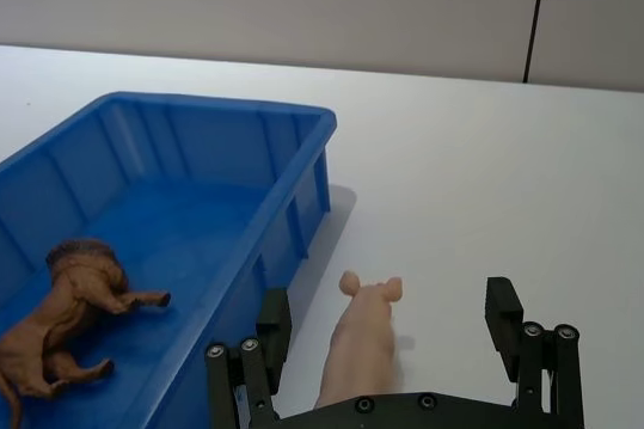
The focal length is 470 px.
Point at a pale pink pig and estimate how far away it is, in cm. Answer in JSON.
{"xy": [363, 343], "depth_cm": 20.0}
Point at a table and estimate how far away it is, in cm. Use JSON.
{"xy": [593, 164], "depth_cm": 37.7}
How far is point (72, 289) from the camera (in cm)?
24.1
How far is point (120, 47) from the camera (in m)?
0.597
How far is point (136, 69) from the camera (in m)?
0.553
